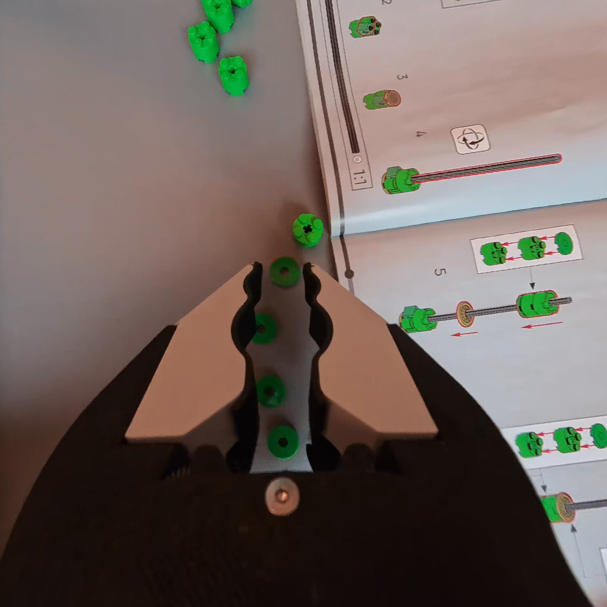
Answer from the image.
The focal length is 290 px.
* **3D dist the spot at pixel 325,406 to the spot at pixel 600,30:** 25.6 centimetres
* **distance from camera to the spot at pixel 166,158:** 16.3 centimetres
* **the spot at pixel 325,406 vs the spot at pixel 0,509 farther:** the spot at pixel 0,509
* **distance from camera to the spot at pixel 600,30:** 16.7 centimetres
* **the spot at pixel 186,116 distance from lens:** 16.4 centimetres
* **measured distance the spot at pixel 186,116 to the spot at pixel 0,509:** 23.4 centimetres
